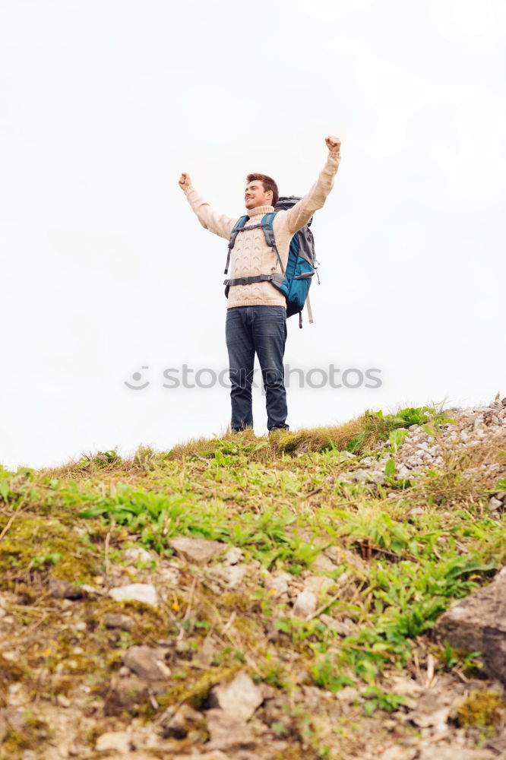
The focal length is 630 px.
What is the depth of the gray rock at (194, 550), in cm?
391.0
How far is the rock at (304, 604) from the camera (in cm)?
365.8
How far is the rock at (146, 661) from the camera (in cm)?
298.6
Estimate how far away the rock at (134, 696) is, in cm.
287.5
